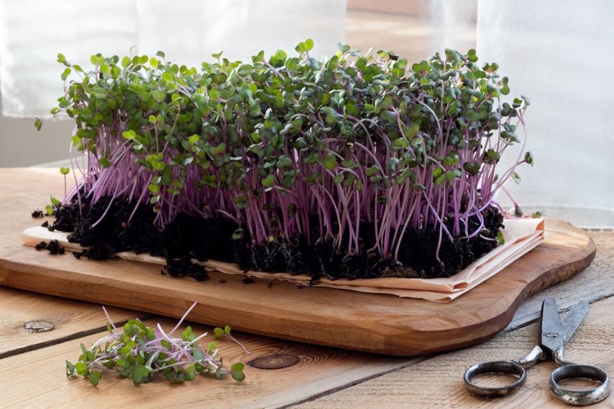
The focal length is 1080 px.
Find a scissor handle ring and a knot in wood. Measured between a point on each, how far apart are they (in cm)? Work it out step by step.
Scissor handle ring: pixel (495, 369), depth: about 60.4 cm
Knot in wood: pixel (274, 361), depth: about 63.3 cm
Offset across the image: about 12.4 cm
Depth offset = 63.3 - 60.4 = 2.9 cm
Distance = sqrt(offset across the image^2 + depth offset^2) = sqrt(12.4^2 + 2.9^2) = 12.7 cm
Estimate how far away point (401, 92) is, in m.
0.670
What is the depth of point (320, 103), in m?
0.681
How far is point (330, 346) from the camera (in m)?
0.645
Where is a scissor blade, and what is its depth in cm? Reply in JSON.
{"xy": [551, 326], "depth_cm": 64.7}
